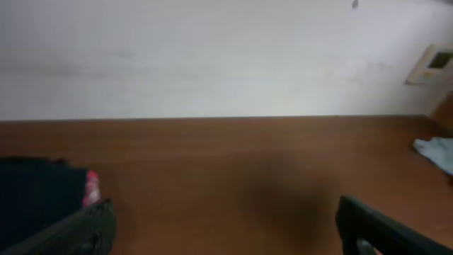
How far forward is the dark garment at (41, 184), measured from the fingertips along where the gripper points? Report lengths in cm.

Approximately 18.0 cm

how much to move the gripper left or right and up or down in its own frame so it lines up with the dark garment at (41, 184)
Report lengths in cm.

26.0 cm to the left and 13.9 cm down

